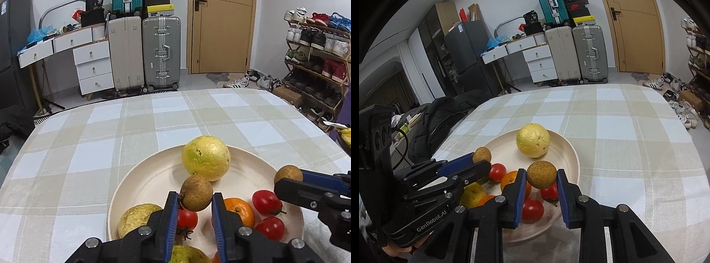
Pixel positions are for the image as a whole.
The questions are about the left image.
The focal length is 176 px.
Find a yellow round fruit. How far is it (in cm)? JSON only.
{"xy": [206, 157], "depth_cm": 21.7}
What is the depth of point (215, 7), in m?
2.091
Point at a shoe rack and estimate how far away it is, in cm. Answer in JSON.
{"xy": [319, 56], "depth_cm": 127.1}
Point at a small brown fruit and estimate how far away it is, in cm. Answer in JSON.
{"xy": [196, 193], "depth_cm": 13.6}
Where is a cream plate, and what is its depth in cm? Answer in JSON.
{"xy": [148, 181], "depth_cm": 24.5}
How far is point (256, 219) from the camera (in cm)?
20.3
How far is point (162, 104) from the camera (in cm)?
45.1
